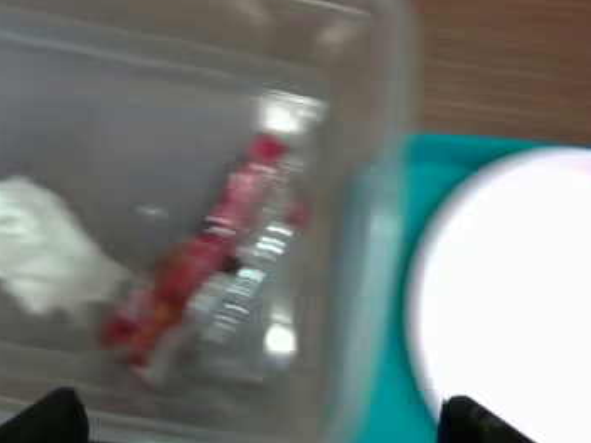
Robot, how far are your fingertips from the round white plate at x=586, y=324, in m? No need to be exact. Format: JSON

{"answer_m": 0.28}

